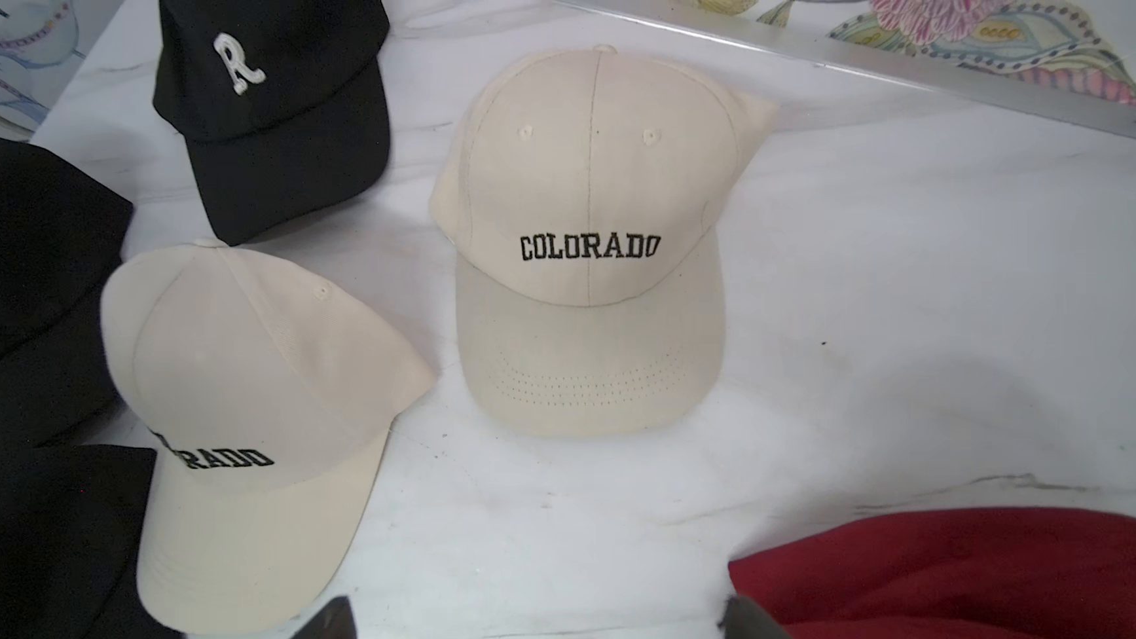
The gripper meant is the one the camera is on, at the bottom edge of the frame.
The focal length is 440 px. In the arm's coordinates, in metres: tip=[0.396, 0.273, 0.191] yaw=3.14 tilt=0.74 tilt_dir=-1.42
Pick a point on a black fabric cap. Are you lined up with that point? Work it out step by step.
Black fabric cap: pixel (25, 224)
Going straight down, the gripper lands at: (580, 551)
Offset right in the image ~ -0.384 m
Offset up in the image ~ 0.199 m
Image right, in the arm's axes = (cos(yaw), sin(yaw)) = (cos(3.14), sin(3.14)) = (-1.000, 0.002)
Image up, in the arm's axes = (-sin(yaw), cos(yaw)) = (-0.002, -1.000)
Move = offset right * image right + offset up * image up = -0.384 * (-1.000, 0.002) + 0.199 * (-0.002, -1.000) = (0.384, -0.200) m
Goal = tip + move = (0.396, 0.273) + (0.384, -0.200) = (0.780, 0.073) m
Distance to move = sqrt(0.384**2 + (-0.200)**2) = 0.433 m
Lined up (within 0.02 m)? 0.433 >= 0.02, so no
